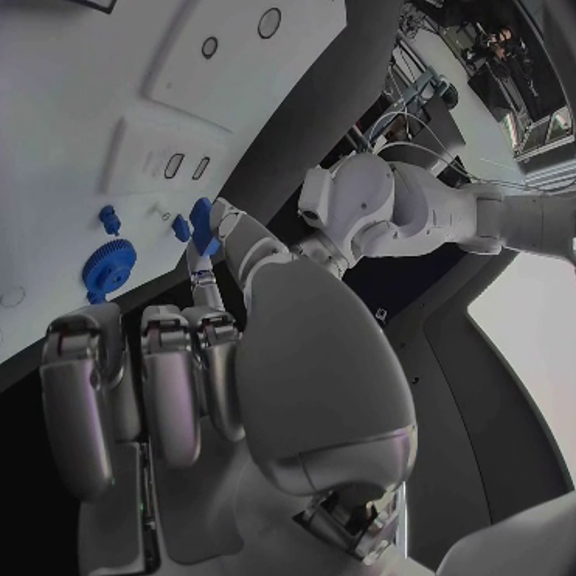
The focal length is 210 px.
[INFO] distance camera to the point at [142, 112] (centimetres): 9.2
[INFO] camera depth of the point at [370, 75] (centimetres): 31.7
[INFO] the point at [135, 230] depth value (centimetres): 17.5
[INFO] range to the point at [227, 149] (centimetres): 19.7
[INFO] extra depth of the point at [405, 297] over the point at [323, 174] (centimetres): 281.6
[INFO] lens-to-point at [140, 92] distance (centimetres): 8.2
